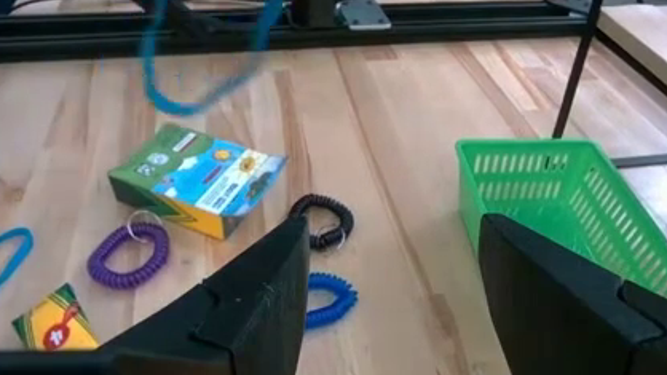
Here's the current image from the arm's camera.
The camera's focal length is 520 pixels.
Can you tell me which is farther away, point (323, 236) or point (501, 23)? point (501, 23)
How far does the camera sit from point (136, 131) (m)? 0.465
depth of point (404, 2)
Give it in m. 0.659
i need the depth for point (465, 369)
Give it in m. 0.311
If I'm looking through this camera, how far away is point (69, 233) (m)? 0.377
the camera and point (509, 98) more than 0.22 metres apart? Yes
